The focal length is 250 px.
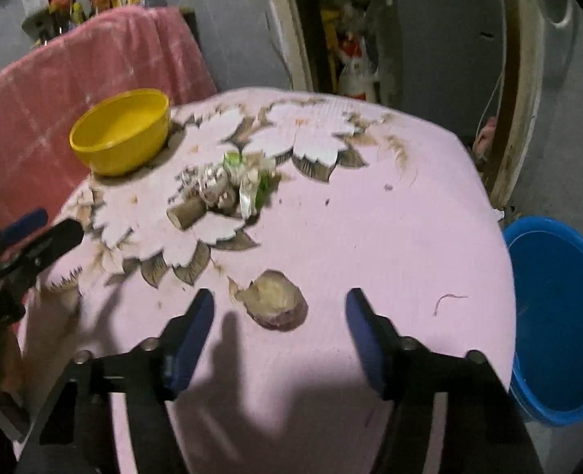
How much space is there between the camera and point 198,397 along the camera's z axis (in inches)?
4.13

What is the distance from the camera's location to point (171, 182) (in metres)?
0.234

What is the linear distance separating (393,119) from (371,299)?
207 mm

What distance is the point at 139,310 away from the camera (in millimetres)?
137

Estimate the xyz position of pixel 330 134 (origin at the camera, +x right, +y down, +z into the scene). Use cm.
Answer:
(3.7, -9.5, 21.8)

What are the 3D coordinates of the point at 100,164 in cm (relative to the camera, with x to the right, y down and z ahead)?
(-21.3, -8.1, 21.1)

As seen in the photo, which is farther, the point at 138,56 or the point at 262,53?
the point at 262,53

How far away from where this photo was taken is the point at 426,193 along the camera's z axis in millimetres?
170

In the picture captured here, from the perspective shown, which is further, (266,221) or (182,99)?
(182,99)

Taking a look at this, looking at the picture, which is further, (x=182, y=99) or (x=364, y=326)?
(x=182, y=99)

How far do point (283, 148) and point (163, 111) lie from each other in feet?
0.505

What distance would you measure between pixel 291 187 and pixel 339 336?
0.403 ft

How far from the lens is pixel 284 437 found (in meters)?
0.090

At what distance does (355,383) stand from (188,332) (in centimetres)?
8.1

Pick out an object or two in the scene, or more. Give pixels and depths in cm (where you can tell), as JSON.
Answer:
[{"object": "blue bucket", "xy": [559, 319]}, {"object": "brown peel", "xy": [275, 305], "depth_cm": 12.3}]

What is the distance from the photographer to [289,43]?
1.633 ft

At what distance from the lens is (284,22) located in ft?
1.482

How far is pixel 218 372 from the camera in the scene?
115mm
